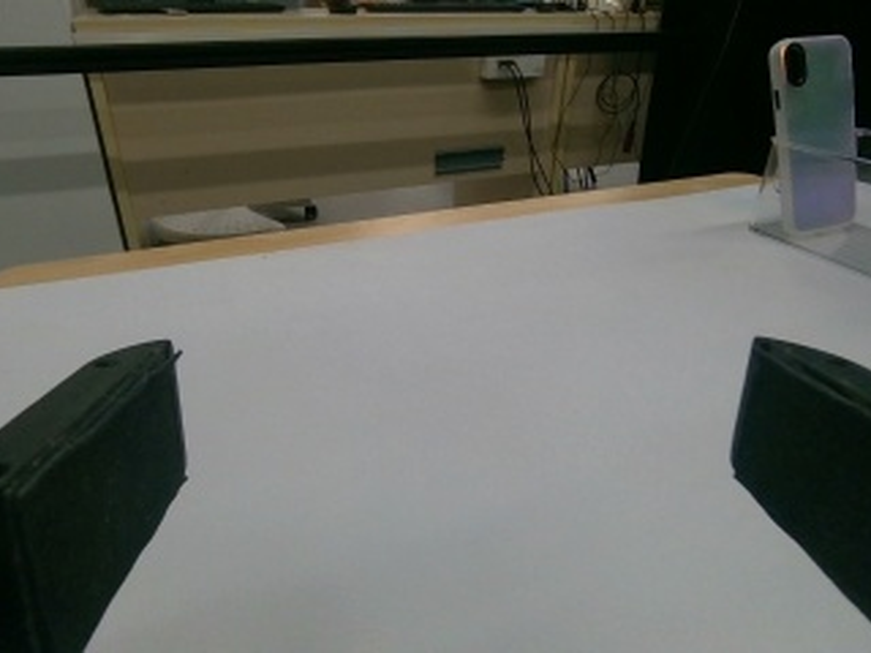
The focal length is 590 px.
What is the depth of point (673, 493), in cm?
22.5
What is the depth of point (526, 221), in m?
0.497
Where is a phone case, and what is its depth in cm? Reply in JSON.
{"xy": [815, 118], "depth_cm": 44.8}
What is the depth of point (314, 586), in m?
0.191
